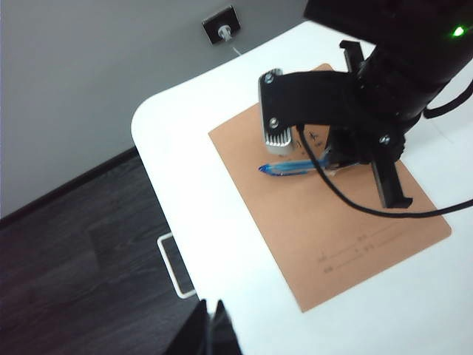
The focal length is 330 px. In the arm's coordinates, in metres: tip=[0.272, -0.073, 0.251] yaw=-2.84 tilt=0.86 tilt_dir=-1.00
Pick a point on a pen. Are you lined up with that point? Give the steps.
Pen: pixel (298, 166)
Going straight down, the gripper lands at: (314, 295)
Error right in the picture ~ -0.008 m
Error up in the picture ~ 0.138 m
Picture right, in the arm's axes = (cos(yaw), sin(yaw)) = (cos(-2.84), sin(-2.84)) = (-0.955, -0.297)
Picture up, in the arm's axes = (-sin(yaw), cos(yaw)) = (0.297, -0.955)
Move = error right * picture right + error up * picture up = -0.008 * (-0.955, -0.297) + 0.138 * (0.297, -0.955) = (0.049, -0.129) m
Goal = tip + move = (0.272, -0.073) + (0.049, -0.129) = (0.321, -0.202) m
Length of the move = sqrt(0.049**2 + (-0.129)**2) = 0.138 m
Lined up (within 0.02 m)? 0.138 >= 0.02, so no
